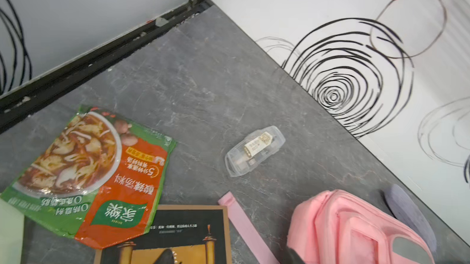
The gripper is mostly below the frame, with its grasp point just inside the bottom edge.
Query: Would you say the bag at pixel (x=89, y=189) is left or right of the gripper? Answer in a sentence.
Result: In the photo, the bag at pixel (x=89, y=189) is found to the left of the gripper.
Query: What is the depth gap between the gripper fingertips and the bag at pixel (x=89, y=189), along the approach direction only? Answer in a sentence.
Result: The gripper's remaining advance to be level with the bag at pixel (x=89, y=189) is 10.5 centimeters.
